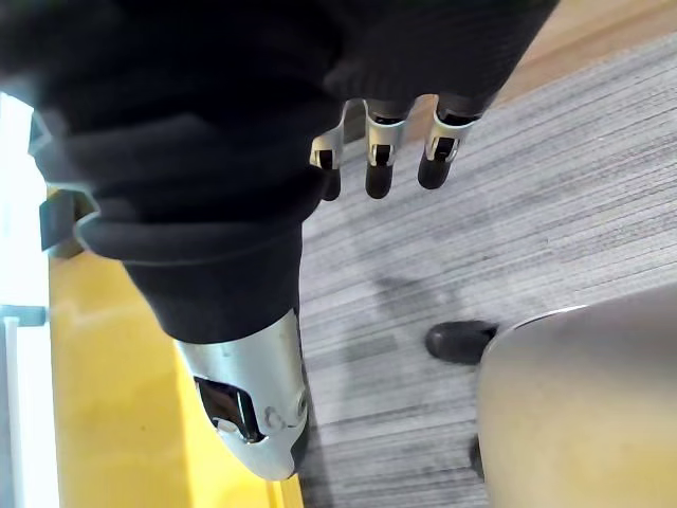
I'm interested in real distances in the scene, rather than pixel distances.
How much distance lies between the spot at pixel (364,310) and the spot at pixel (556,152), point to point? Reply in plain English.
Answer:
Just about 43.6 centimeters.
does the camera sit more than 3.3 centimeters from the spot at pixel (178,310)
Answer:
yes
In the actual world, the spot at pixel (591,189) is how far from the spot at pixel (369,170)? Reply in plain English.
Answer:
53.2 centimeters
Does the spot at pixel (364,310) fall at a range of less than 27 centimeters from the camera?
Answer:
no
